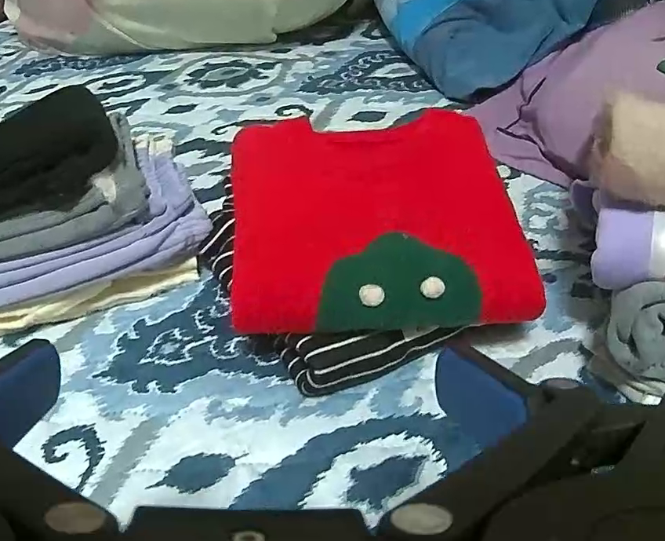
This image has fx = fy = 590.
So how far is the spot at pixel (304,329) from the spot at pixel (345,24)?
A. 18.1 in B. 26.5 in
B
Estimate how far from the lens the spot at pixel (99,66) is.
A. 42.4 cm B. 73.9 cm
B
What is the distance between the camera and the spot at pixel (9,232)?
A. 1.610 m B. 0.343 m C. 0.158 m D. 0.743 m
B
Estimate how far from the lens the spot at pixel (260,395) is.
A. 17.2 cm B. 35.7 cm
B
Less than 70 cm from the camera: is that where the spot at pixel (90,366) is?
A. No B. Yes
B
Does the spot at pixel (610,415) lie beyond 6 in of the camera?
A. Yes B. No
B
